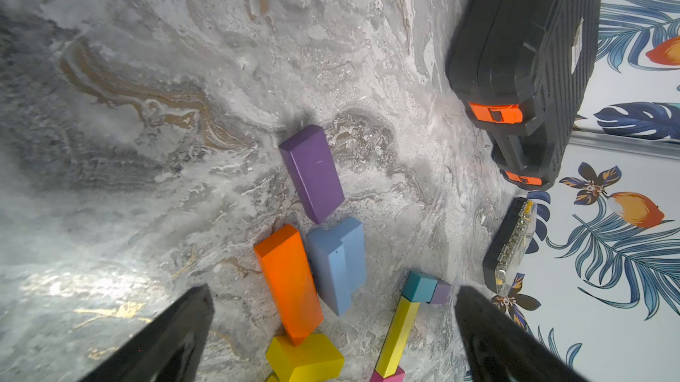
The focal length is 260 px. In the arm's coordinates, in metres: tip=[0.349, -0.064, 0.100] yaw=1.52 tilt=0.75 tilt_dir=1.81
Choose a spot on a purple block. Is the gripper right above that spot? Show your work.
Purple block: pixel (306, 154)
Where the gripper would land: (236, 214)
Gap right in the image ≈ 0.042 m
Gap up in the image ≈ 0.031 m
Image right, in the arm's axes = (cos(yaw), sin(yaw)) = (cos(1.52), sin(1.52)) = (0.051, 0.999)
Image up, in the arm's axes = (-sin(yaw), cos(yaw)) = (-0.999, 0.051)
Move = gap right × image right + gap up × image up = 0.042 × (0.051, 0.999) + 0.031 × (-0.999, 0.051) = (-0.029, 0.044) m
Goal = tip + move = (0.349, -0.064) + (-0.029, 0.044) = (0.320, -0.020) m
Distance to move = √((-0.029)² + 0.044²) = 0.053 m
Lined up (within 0.02 m)? 0.053 ≥ 0.02, so no
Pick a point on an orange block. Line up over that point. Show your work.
Orange block: pixel (281, 252)
Where the gripper would land: (236, 214)
Gap right in the image ≈ 0.020 m
Gap up in the image ≈ -0.027 m
Image right, in the arm's axes = (cos(yaw), sin(yaw)) = (cos(1.52), sin(1.52)) = (0.051, 0.999)
Image up, in the arm's axes = (-sin(yaw), cos(yaw)) = (-0.999, 0.051)
Move = gap right × image right + gap up × image up = 0.020 × (0.051, 0.999) + (-0.027) × (-0.999, 0.051) = (0.028, 0.019) m
Goal = tip + move = (0.349, -0.064) + (0.028, 0.019) = (0.377, -0.045) m
Distance to move = √(0.028² + 0.019²) = 0.034 m
Lined up to begin with (within 0.02 m)? 0.034 ≥ 0.02, so no
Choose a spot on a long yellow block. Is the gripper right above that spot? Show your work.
Long yellow block: pixel (405, 317)
Where the gripper would land: (236, 214)
Gap right in the image ≈ 0.183 m
Gap up in the image ≈ -0.189 m
Image right, in the arm's axes = (cos(yaw), sin(yaw)) = (cos(1.52), sin(1.52)) = (0.051, 0.999)
Image up, in the arm's axes = (-sin(yaw), cos(yaw)) = (-0.999, 0.051)
Move = gap right × image right + gap up × image up = 0.183 × (0.051, 0.999) + (-0.189) × (-0.999, 0.051) = (0.198, 0.173) m
Goal = tip + move = (0.349, -0.064) + (0.198, 0.173) = (0.547, 0.109) m
Distance to move = √(0.198² + 0.173²) = 0.263 m
Lined up (within 0.02 m)? 0.263 ≥ 0.02, so no
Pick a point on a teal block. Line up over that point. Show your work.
Teal block: pixel (420, 286)
Where the gripper would land: (236, 214)
Gap right in the image ≈ 0.208 m
Gap up in the image ≈ -0.160 m
Image right, in the arm's axes = (cos(yaw), sin(yaw)) = (cos(1.52), sin(1.52)) = (0.051, 0.999)
Image up, in the arm's axes = (-sin(yaw), cos(yaw)) = (-0.999, 0.051)
Move = gap right × image right + gap up × image up = 0.208 × (0.051, 0.999) + (-0.160) × (-0.999, 0.051) = (0.170, 0.200) m
Goal = tip + move = (0.349, -0.064) + (0.170, 0.200) = (0.519, 0.136) m
Distance to move = √(0.170² + 0.200²) = 0.262 m
Lined up to begin with (within 0.02 m)? 0.262 ≥ 0.02, so no
